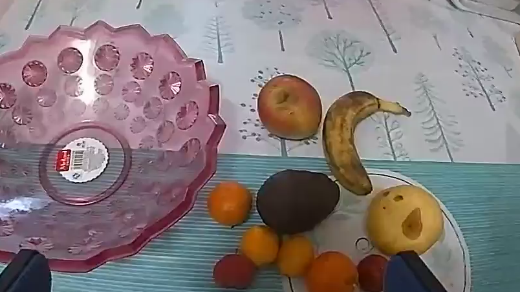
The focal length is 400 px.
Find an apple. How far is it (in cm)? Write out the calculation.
Position in the image: (288, 101)
Endpoints: (257, 107), (321, 107)
Size in the image = 321 - 257 = 64 px
True size ≈ 6.5 cm
Depth = focal length · true size / size in the image = 400 · 6.5 / 64 = 40.6 cm
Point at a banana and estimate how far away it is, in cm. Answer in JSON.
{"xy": [349, 110], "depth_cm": 40.7}
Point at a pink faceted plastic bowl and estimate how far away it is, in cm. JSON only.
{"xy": [83, 145], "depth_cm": 40.2}
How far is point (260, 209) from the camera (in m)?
0.33
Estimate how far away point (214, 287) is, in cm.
32.7
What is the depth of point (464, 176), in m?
0.40
